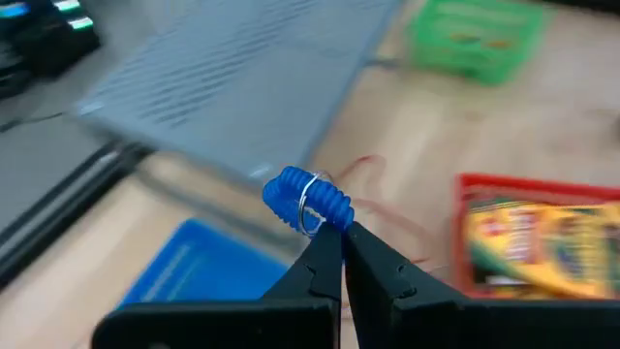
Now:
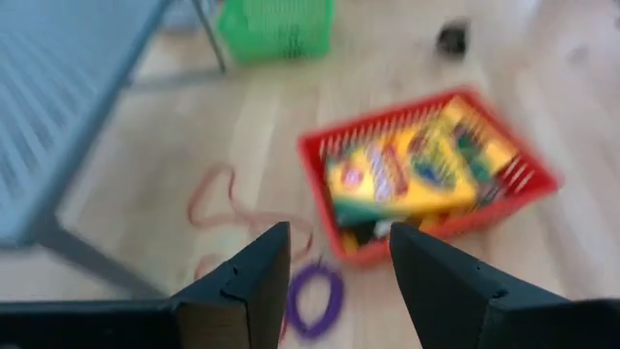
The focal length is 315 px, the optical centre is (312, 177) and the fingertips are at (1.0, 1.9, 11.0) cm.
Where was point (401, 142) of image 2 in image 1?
[551, 217]
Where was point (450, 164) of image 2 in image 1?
[590, 259]
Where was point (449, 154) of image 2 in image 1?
[592, 250]
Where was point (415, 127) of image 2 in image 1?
[569, 209]
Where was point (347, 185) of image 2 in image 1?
[483, 232]
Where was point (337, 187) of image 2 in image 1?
[474, 231]
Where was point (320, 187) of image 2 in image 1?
[458, 221]
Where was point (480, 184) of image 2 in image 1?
[611, 289]
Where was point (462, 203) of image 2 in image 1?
[584, 297]
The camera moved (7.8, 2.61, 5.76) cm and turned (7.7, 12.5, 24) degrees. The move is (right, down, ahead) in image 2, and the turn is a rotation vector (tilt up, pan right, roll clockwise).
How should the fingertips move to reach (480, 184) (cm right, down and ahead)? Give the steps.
Same point in image 1: (611, 289)
Lens distortion: small
Corrected for the turn = (611, 289) rotated by (-7.7, -12.5, -24) degrees = (532, 212)
Parallax in x = 532 - 480 = 52 px
Pixels from centre = 532 - 312 = 220 px
Depth = (focal length * move right - pixels from centre * move ahead) / parallax = (315 * 7.8 - 220 * 5.76) / 52 = (2457 - 1267.2) / 52 = 1189.8 / 52 = 22.9 cm
Right of the camera = (x - centre x) * depth / focal length = (480 - 312) * 22.9 / 315 = 12.2 cm
Down from the camera = (y - centre y) * depth / focal length = (184 - 177) * 22.9 / 315 = 0.5 cm
Offset = (right, down, depth) - fingertips = (12.2, 0.5, 22.9) - (1.0, 1.9, 11.0) = (11.2, -1.4, 11.9) cm
Between the fingers? no
